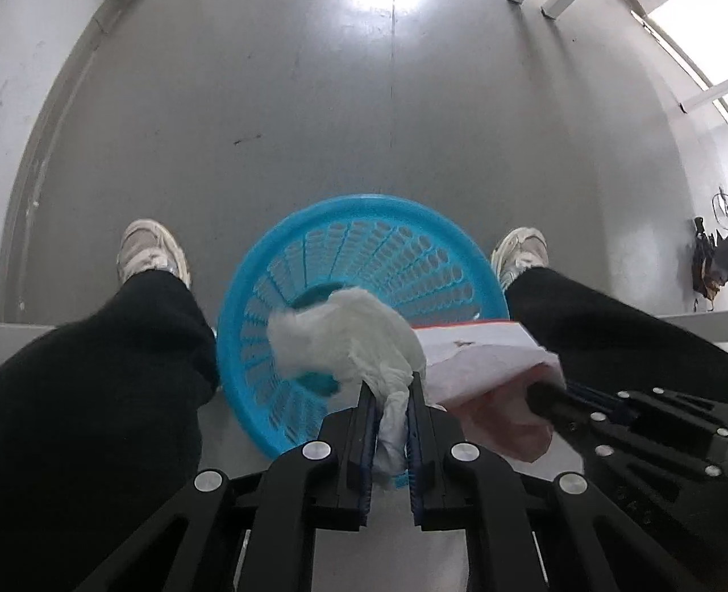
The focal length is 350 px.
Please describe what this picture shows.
A black gripper holds a crumpled white material above a blue perforated plastic basket on a grey floor, with a person's legs on either side and a second black gripper holding a white and reddish item at the right.
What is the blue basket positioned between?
A person's two legs
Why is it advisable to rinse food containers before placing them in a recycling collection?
Rinsing removes food residue that could contaminate other recyclable materials and attract pests.
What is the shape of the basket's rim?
Round
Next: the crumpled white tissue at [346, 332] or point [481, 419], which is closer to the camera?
The crumpled white tissue at [346, 332]
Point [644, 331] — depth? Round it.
~0.25 metres
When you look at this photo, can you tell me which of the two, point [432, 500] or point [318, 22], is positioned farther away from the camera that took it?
Point [318, 22]
